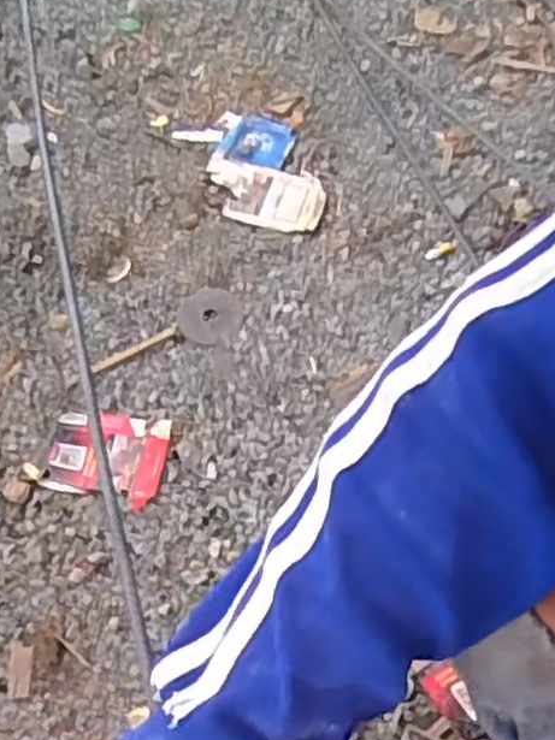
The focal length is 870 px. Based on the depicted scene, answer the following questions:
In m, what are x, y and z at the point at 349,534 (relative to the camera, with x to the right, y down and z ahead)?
(0.024, 0.057, 0.296)

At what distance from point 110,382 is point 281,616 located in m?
0.56

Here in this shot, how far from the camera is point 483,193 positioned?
959 millimetres

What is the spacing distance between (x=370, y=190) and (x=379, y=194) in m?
0.01

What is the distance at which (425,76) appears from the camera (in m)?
1.07

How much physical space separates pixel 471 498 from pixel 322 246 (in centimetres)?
66.3

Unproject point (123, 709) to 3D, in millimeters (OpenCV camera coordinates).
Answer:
(-123, 270, 676)

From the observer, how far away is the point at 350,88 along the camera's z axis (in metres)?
1.05

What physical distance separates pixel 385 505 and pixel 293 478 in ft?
1.61

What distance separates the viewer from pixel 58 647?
0.70m

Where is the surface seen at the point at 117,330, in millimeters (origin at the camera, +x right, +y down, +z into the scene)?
(-162, -39, 867)

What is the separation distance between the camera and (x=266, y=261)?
2.991ft

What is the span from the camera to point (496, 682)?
323 mm

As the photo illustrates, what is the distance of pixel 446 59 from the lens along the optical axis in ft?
3.54

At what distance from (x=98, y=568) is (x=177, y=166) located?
1.564 ft

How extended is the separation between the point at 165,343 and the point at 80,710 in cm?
35.2

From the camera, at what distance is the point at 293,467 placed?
30.87 inches

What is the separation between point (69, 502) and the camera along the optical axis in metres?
0.77
